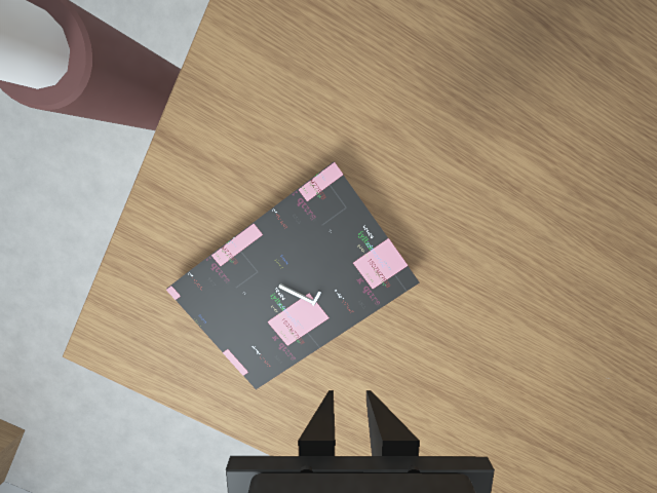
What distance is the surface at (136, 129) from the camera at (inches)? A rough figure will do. 40 inches.
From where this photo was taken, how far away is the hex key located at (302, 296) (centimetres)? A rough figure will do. 29 centimetres.
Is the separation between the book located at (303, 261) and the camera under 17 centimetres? No.
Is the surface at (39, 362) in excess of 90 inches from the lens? No.
